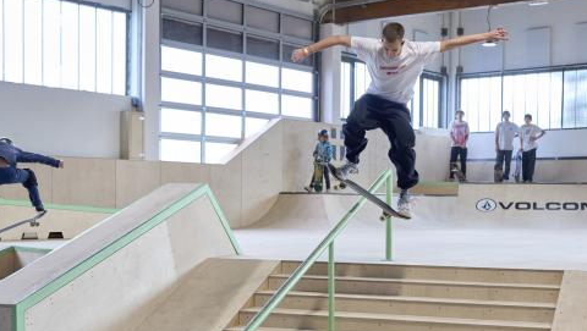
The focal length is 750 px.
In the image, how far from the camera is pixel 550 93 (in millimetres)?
21846

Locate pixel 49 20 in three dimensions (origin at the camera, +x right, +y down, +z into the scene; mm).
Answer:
(-4746, -2833, 14797)

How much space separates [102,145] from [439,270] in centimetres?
1028

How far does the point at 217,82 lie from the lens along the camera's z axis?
58.6 feet

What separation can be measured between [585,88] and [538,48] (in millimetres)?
1866

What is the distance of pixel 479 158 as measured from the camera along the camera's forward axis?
2306cm

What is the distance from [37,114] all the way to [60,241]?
3622 millimetres

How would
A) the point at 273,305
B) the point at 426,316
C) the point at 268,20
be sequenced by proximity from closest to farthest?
the point at 273,305
the point at 426,316
the point at 268,20

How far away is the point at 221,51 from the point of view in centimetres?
1798

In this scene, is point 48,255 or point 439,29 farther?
point 439,29

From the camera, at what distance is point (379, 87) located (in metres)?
7.12

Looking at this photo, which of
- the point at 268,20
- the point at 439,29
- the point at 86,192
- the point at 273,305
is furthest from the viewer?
the point at 439,29

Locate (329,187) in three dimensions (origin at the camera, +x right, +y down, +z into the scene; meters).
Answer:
(0.86, 0.52, 17.92)

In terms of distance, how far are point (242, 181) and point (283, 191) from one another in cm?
127

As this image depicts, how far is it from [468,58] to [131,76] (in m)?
11.7

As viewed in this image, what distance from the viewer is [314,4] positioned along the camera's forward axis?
2028cm

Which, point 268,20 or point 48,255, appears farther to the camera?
point 268,20

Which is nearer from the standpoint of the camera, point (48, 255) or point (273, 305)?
point (273, 305)

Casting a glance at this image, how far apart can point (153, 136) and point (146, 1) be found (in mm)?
2887

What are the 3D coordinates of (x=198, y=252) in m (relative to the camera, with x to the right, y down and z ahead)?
(-0.95, 0.87, 7.56)

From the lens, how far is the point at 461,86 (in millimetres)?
23780

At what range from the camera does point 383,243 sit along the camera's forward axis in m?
10.1

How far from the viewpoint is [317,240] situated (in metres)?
11.1
